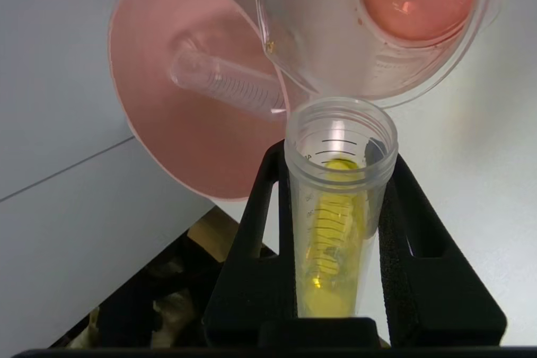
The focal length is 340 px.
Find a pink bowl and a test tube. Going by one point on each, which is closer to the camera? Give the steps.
Pink bowl: at (205, 139), depth ≈ 28.5 cm
Test tube: at (245, 88), depth ≈ 23.9 cm
Comparison: 23.9 < 28.5
Closer to the camera: test tube
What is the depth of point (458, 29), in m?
0.20
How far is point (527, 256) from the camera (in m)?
0.24
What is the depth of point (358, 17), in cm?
21.8
